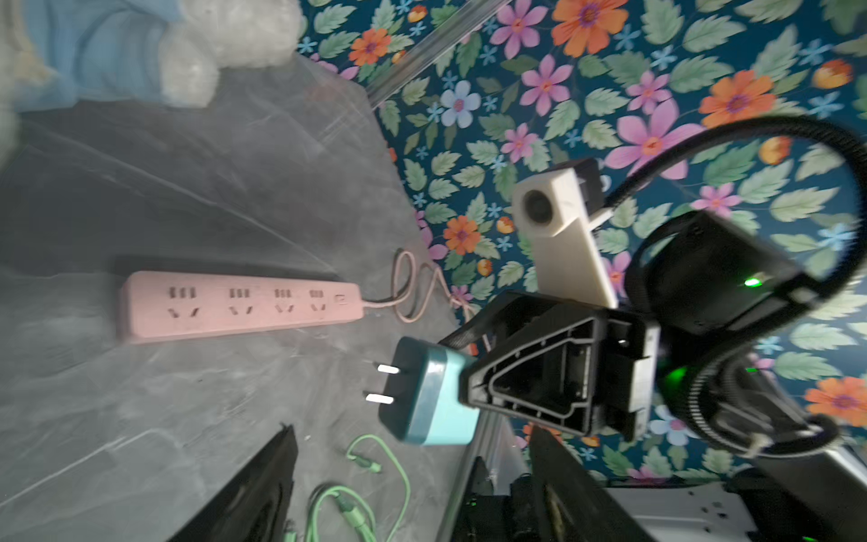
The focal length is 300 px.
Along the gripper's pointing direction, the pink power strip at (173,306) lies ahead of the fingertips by 12.1cm.
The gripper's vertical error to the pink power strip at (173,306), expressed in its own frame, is 2.9cm down.
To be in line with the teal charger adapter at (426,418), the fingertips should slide 0.3cm to the right.
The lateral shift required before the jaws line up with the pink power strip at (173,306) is 17.5cm to the left.
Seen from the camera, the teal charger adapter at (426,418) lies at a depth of 12.5cm.
